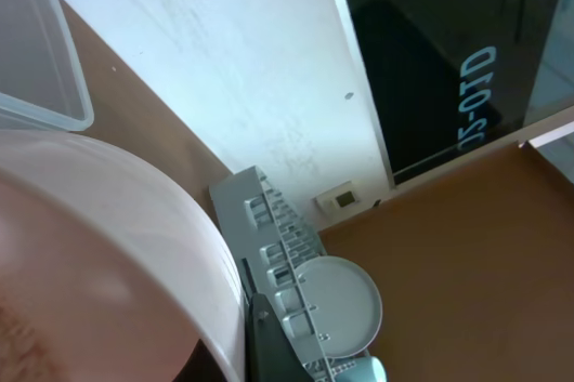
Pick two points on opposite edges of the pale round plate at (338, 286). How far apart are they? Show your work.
Actual span ≈ 18.0 cm
Edges: (328, 257), (361, 349)
Span in pixels = √((361 - 328)² + (349 - 257)²) = 98 px
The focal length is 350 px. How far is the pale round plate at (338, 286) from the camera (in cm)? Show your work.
Distance = focal length × actual span / span in pixels = 350 × 18.0 / 98 = 64.3 cm
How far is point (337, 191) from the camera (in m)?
1.101
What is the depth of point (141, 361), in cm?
12.1
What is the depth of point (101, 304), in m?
0.119
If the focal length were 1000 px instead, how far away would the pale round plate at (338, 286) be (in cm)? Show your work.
Distance = focal length × actual span / span in pixels = 1000 × 18.0 / 98 = 183.7 cm
